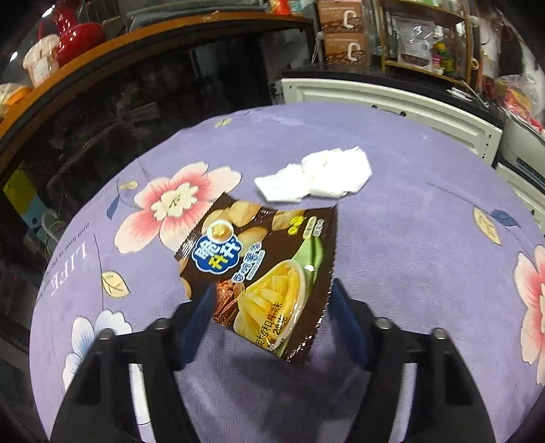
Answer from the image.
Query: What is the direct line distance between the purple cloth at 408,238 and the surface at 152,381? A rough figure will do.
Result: Somewhere around 17 cm.
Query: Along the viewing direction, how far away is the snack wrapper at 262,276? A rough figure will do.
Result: 13 cm or so.
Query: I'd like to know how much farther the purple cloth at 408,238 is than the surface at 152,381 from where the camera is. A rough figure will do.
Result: Looks like 9 cm.
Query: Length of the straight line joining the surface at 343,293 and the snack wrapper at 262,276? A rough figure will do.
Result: They're about 5 cm apart.
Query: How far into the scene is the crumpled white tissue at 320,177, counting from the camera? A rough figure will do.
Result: It's roughly 18 cm from the lens.
